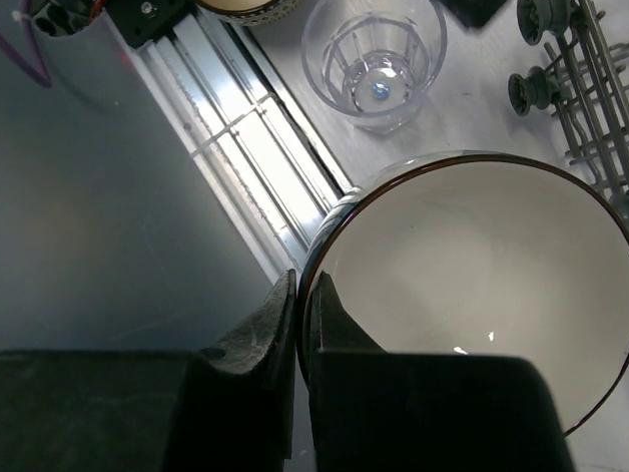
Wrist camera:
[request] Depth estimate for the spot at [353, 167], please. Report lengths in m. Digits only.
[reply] 0.318
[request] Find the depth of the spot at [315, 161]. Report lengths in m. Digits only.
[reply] 0.324
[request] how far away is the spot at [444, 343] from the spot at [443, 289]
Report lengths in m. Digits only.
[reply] 0.025
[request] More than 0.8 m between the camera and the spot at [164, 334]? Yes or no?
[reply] no
